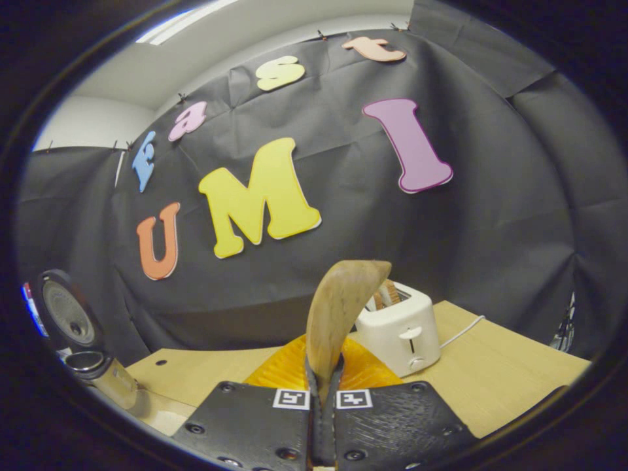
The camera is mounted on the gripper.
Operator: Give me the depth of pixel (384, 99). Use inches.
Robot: About 19in.
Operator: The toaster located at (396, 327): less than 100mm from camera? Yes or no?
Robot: no
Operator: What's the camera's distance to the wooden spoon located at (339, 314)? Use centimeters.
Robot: Close to 9cm.
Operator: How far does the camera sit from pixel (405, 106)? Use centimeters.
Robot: Looks like 47cm.
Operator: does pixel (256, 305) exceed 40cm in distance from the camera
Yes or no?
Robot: yes
